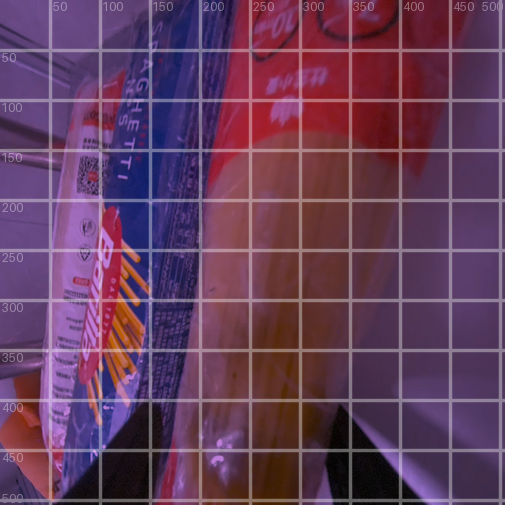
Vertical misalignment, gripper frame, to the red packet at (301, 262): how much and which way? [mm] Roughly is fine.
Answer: On the wrist cam picture, the red packet at (301, 262) is away from where the fingers aim, vertically, by 51mm up.
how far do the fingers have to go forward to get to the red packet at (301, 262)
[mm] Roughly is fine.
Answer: Along the gripper's pointing direction, the red packet at (301, 262) lies ahead of the fingertips by 5mm.
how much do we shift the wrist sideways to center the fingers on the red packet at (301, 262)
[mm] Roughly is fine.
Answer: The side-to-side move that centers the gripper on the red packet at (301, 262) is 17mm to the right.
